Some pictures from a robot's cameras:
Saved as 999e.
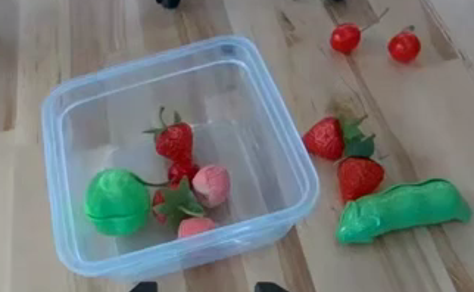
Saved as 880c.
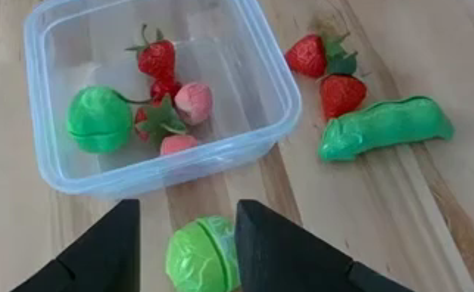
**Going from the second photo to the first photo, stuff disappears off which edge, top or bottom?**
bottom

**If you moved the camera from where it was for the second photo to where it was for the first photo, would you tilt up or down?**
up

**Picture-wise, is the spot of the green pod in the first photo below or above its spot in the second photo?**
below

